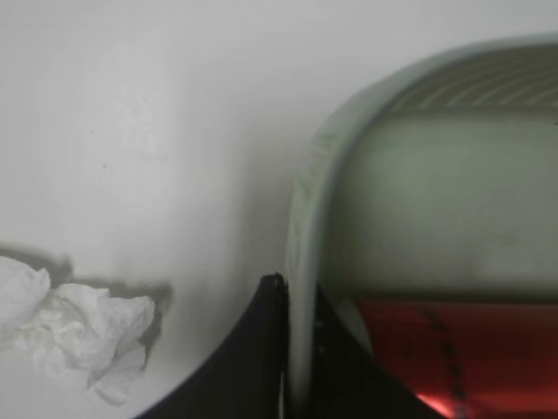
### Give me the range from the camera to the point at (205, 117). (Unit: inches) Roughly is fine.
7 inches

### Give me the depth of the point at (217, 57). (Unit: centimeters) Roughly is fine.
16 centimeters

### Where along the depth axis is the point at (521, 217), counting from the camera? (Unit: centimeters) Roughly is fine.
18 centimeters

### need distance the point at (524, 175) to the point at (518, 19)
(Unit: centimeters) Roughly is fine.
7 centimeters

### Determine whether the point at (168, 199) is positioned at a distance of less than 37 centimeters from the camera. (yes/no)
yes

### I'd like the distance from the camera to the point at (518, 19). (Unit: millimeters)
181 millimeters

